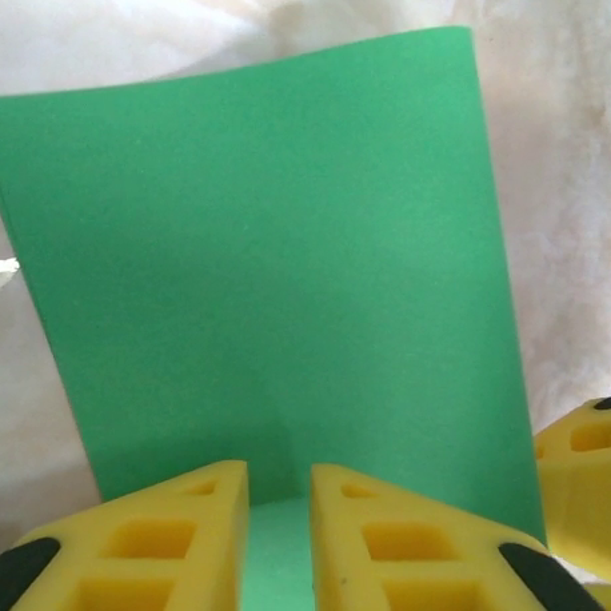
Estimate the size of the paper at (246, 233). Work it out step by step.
Real size ≈ 7.5 cm
Edges: (221, 73), (288, 501)
Apparent size = √((288 − 221)² + (501 − 73)²) = 433 px
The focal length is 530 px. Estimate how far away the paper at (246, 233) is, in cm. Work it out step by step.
Depth = focal length × real size ÷ apparent size = 530 × 7.5 ÷ 433 = 9.2 cm
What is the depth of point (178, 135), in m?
0.082
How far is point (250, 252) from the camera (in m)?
0.088
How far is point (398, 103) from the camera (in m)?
0.096
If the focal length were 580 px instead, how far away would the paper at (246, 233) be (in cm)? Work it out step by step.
Depth = focal length × real size ÷ apparent size = 580 × 7.5 ÷ 433 = 10.0 cm
